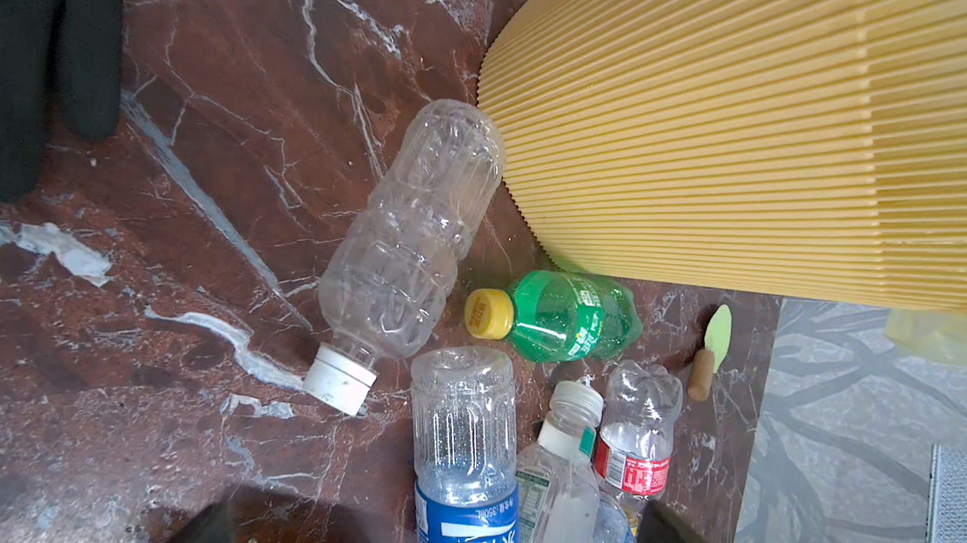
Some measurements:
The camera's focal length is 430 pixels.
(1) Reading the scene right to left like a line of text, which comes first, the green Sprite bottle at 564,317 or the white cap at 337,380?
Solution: the green Sprite bottle
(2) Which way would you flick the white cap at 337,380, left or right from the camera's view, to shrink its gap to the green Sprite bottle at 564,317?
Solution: right
